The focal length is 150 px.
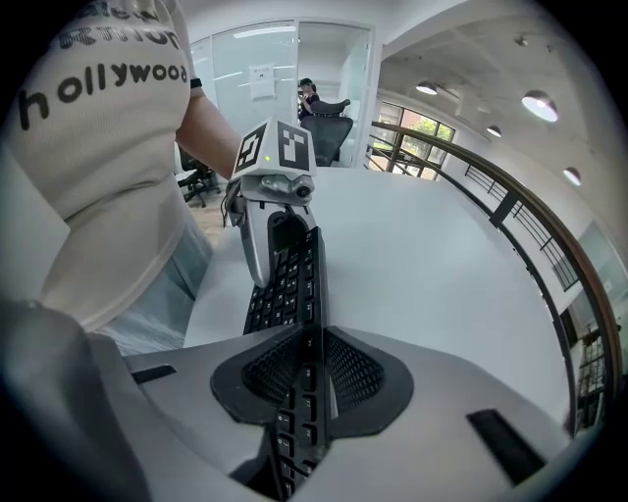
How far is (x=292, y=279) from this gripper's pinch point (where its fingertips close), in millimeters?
46

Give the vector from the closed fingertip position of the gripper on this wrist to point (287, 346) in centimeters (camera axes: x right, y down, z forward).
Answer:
(-1.3, 1.1, -2.0)

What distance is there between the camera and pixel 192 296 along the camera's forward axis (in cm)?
19.2

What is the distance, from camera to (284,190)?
0.586 ft

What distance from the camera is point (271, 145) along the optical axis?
142 mm

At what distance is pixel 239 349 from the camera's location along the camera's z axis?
0.208 feet

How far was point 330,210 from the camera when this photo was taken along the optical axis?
36.3 cm

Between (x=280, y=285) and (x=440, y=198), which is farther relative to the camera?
(x=440, y=198)

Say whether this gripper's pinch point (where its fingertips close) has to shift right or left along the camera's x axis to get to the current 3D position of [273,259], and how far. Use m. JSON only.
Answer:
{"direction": "left", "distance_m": 0.045}

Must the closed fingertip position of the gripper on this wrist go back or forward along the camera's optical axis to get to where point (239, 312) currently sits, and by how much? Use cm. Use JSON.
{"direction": "forward", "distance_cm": 8.4}

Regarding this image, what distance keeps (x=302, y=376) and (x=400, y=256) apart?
0.913 feet

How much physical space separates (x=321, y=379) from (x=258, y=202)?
18.8 centimetres

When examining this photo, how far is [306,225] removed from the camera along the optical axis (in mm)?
210

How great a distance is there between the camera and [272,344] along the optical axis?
7.5 cm

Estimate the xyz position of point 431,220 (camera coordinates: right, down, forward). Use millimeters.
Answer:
(344, -92, 381)

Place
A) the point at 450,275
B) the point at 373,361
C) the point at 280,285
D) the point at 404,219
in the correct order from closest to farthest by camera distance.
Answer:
the point at 373,361, the point at 280,285, the point at 450,275, the point at 404,219

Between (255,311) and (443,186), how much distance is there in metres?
0.921

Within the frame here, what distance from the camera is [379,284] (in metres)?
0.241

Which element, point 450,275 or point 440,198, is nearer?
point 450,275

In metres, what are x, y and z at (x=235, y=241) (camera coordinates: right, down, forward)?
(-0.165, -0.017, 0.275)

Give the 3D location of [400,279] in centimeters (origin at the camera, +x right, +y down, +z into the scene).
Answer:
(15.2, 5.5, 24.9)

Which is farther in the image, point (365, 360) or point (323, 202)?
point (323, 202)

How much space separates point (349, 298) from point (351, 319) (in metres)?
0.033

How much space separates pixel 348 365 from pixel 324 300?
55 millimetres

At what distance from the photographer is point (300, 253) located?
0.521 feet

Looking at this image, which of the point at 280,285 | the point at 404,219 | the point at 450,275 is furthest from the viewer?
the point at 404,219

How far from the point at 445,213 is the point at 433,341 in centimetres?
45.9
